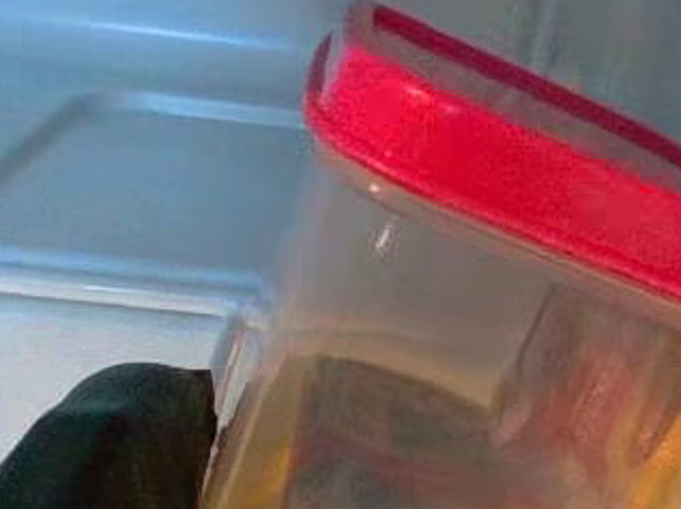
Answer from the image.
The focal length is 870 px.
Find which of pixel [26, 144] and pixel [59, 413] lies farther from the camera.
(1) pixel [59, 413]
(2) pixel [26, 144]
2
For this image, is the camera closer to pixel [157, 41] or not, when compared with the red lid at [609, 202]?
(1) No
(2) Yes
1
Give me the depth of pixel [117, 413].
(1) 3.1 in
(2) 6.7 in
(3) 31.0 in
(4) 14.4 in
1
Camera distance of pixel [364, 155]?
(1) 5.0 in
(2) 2.6 in
2
Using depth, how far is the red lid at [609, 202] from pixel [475, 284]? In inches, please.
0.5 in.
How far does the camera sit from pixel [426, 175]?
(1) 1.3 in
(2) 10.6 in
(3) 5.3 in
(4) 2.6 in
4
